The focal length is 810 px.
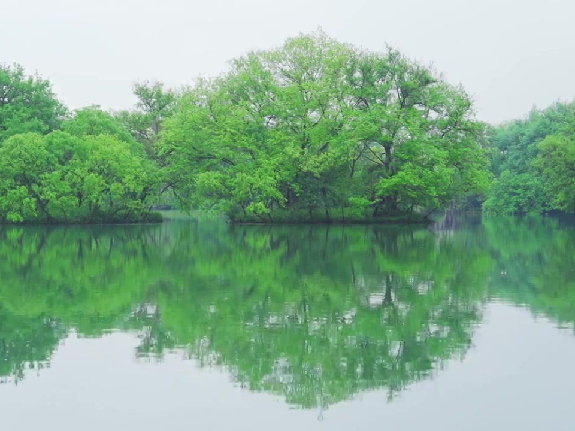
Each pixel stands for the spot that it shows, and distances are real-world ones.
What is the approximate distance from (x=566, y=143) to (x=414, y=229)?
22441mm

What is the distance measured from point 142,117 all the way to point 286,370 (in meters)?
58.8

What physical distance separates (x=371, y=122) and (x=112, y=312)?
39495 mm

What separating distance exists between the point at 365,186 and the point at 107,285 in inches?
1508

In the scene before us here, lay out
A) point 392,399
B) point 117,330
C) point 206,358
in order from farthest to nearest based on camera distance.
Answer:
point 117,330 > point 206,358 > point 392,399

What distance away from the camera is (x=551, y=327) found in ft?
41.6

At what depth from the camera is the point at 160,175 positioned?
5425 centimetres

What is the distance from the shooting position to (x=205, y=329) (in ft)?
39.4

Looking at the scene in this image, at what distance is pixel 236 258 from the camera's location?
2496cm

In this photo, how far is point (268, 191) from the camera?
166 ft

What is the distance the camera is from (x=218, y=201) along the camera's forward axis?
53.7 m

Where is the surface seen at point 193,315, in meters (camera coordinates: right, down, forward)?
(-1.54, 1.65, 13.24)

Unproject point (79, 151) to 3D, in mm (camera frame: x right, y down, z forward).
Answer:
(-13486, -4186, 52182)

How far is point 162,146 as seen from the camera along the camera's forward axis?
5407cm

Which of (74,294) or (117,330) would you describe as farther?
(74,294)

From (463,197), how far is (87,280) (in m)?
48.8

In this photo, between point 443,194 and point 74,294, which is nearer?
point 74,294

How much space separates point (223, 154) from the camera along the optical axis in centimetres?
5314

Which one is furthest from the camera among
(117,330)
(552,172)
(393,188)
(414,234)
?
(552,172)

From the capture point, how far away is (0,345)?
35.9ft

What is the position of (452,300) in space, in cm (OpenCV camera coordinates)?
(310, 159, 1532)

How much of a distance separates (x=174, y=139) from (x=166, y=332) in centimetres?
4197

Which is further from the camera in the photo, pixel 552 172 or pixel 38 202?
pixel 552 172
